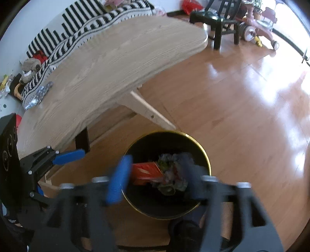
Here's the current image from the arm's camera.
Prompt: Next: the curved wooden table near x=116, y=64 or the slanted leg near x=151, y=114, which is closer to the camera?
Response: the curved wooden table

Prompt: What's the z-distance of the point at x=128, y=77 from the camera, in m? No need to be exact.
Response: about 0.18 m

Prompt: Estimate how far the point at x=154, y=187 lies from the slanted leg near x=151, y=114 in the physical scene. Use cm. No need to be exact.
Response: about 31 cm

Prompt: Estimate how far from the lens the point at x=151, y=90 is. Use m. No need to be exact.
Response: about 0.73 m

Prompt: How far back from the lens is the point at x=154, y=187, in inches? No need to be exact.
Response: about 19 in

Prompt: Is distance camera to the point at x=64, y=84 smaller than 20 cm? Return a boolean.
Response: false

